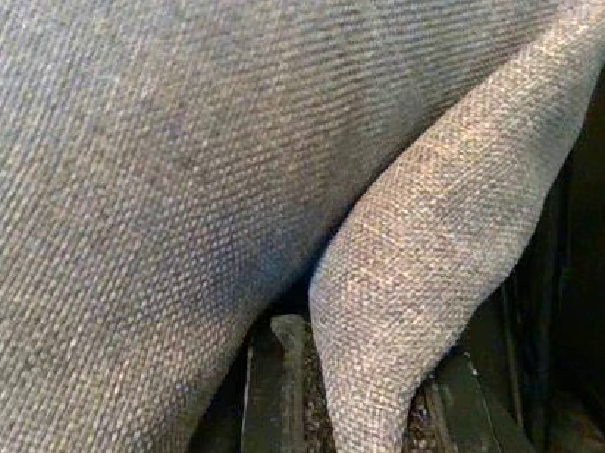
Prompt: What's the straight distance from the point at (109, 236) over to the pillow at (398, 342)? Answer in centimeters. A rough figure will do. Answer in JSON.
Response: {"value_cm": 4}

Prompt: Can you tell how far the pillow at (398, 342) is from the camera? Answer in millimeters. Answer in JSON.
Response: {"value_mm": 72}

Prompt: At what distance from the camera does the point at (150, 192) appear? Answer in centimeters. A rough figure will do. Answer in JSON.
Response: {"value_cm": 6}

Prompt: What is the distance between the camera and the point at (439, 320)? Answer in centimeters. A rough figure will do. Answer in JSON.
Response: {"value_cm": 7}

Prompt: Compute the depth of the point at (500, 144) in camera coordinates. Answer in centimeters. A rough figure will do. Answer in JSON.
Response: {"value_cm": 8}

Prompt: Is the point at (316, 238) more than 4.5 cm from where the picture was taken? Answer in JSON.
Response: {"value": true}

